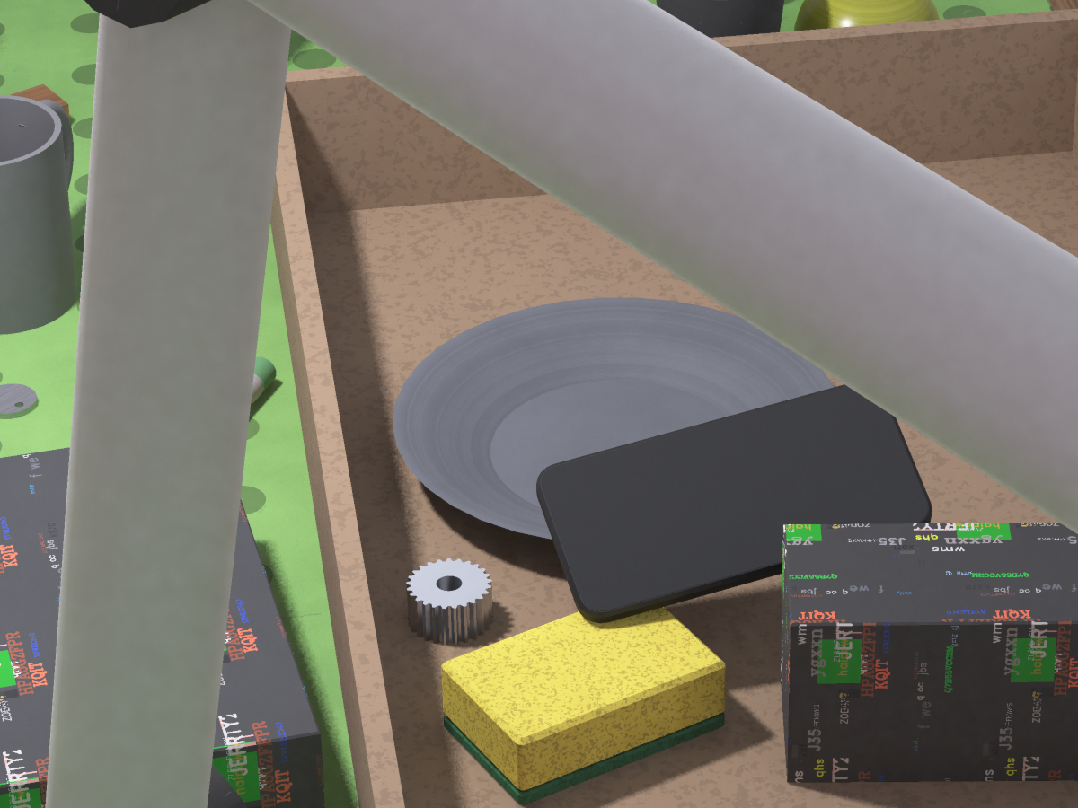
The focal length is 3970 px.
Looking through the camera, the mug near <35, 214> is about 1.78 m away.
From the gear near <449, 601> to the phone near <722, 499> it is 0.12 m.
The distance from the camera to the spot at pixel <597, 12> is 0.94 m.
